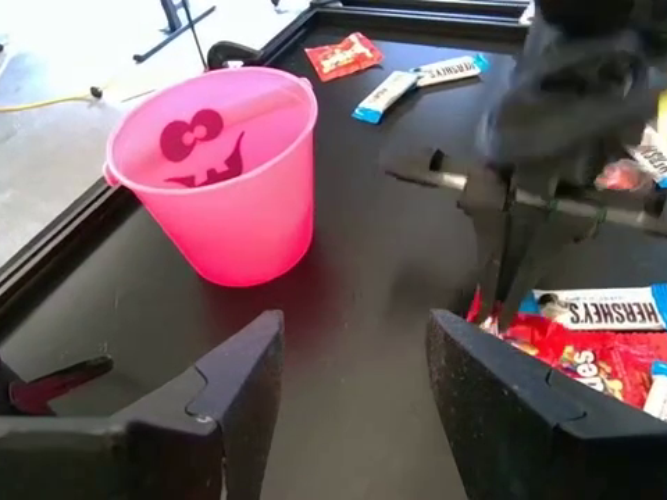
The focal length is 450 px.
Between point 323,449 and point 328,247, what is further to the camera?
point 328,247

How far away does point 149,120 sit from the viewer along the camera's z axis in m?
0.337

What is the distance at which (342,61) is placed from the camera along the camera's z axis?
0.557 metres

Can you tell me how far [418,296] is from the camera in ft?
1.088

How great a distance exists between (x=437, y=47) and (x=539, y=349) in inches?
16.32

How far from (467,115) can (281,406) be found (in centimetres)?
34.5

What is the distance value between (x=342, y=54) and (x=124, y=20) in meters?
3.174

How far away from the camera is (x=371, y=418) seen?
0.276 m

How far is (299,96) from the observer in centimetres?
32.9

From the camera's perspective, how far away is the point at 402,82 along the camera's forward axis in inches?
19.83

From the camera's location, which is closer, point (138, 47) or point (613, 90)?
point (613, 90)

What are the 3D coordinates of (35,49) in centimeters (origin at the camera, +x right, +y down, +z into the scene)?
(-203.5, -137.2, 291.1)

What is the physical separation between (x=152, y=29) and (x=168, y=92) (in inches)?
119.88

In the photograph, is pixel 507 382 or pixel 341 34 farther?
pixel 341 34

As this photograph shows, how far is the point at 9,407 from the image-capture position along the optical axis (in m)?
0.170

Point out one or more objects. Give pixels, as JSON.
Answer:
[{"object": "pink bucket", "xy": [221, 175]}]

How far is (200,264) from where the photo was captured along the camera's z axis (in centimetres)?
33.9

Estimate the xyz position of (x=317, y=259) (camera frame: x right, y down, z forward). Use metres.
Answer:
(-0.014, 0.007, 0.365)
